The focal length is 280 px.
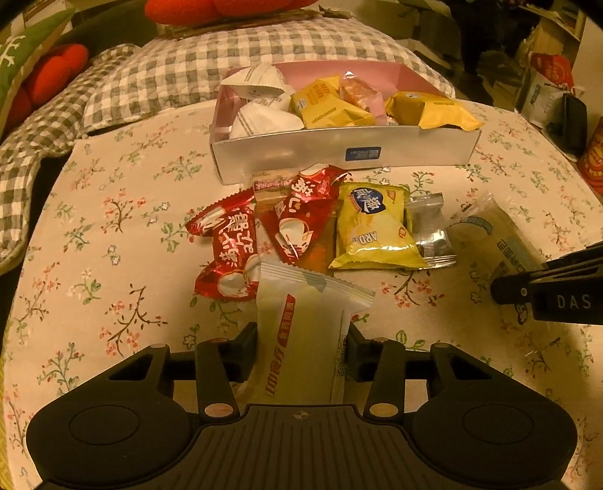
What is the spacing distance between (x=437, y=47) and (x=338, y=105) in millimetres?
2103

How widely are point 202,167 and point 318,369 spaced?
0.215 meters

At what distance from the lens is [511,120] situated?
348 mm

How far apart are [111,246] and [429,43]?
217.4cm

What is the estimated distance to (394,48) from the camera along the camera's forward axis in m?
0.334

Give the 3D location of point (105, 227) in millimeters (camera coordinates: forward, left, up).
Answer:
(208, 178, 30)

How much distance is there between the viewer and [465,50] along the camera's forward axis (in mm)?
942

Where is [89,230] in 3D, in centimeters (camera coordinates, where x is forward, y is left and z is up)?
(20.6, 19.8, 2.9)

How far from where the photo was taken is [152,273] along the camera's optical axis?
0.187 m

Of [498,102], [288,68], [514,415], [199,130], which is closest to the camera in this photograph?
[514,415]

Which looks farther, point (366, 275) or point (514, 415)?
point (366, 275)

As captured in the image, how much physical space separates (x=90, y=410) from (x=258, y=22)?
56.0cm

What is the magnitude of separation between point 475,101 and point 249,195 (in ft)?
5.045

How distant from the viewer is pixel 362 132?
0.685ft

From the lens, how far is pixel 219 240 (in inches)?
6.70

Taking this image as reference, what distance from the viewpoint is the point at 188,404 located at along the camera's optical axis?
0.457 feet

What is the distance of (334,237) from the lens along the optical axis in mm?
193

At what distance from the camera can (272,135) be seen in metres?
0.201

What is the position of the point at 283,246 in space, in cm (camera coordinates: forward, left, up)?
(18.5, 1.2, 0.9)

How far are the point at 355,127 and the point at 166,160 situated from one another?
191mm

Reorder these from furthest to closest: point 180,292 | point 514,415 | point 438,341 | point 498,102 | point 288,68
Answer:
1. point 498,102
2. point 288,68
3. point 180,292
4. point 438,341
5. point 514,415

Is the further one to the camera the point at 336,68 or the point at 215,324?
the point at 336,68

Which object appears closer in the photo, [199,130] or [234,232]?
[234,232]
